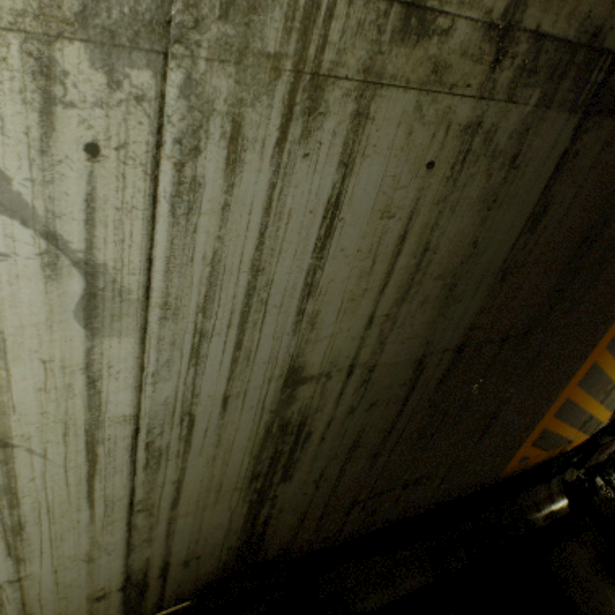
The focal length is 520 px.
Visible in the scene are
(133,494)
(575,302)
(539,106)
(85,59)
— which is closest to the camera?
(85,59)

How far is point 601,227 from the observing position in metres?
3.24

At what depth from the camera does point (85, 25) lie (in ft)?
4.55

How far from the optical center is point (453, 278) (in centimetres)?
288

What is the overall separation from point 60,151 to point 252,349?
4.14ft

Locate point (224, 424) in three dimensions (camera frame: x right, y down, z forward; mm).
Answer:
(-437, 621, 2832)

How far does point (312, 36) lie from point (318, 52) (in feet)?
0.19

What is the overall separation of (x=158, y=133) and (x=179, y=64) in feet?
0.74

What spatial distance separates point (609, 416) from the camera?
618 centimetres

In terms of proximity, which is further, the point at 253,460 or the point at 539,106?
the point at 253,460

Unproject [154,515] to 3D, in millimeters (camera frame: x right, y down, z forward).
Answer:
(-879, 1201, 3112)

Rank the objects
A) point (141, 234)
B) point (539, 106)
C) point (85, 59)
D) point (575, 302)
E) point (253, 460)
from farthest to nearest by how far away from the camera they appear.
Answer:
1. point (575, 302)
2. point (253, 460)
3. point (539, 106)
4. point (141, 234)
5. point (85, 59)

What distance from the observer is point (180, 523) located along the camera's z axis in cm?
331

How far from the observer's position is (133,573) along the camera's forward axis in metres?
3.45

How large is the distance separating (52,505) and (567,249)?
325cm

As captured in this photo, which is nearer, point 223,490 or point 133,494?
point 133,494

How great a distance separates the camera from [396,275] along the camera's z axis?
264 cm

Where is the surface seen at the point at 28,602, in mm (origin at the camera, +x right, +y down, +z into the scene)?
(-1591, 1687, 3123)

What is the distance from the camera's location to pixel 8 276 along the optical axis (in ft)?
5.79

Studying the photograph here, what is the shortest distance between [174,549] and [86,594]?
0.56 meters

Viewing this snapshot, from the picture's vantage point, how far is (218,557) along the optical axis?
3.85 m

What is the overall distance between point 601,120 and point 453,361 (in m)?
1.71
